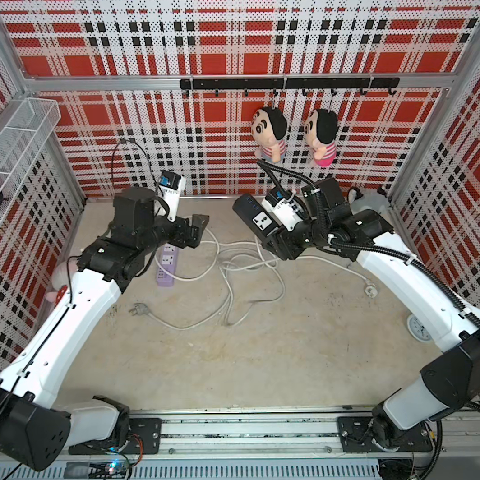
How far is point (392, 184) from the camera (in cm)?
123.6
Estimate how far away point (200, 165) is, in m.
1.192
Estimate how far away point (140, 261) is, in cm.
54.4
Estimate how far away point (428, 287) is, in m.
0.470
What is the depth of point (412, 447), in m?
0.728
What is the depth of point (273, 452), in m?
0.736
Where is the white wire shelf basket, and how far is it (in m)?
(34, 122), 0.902 m
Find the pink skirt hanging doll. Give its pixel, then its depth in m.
(321, 129), 0.942 m
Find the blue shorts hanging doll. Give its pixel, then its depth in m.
(269, 126), 0.926 m
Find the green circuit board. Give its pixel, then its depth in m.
(121, 467), 0.700 m
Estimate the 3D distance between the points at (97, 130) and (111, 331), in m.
0.621
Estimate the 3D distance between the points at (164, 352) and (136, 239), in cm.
45.4
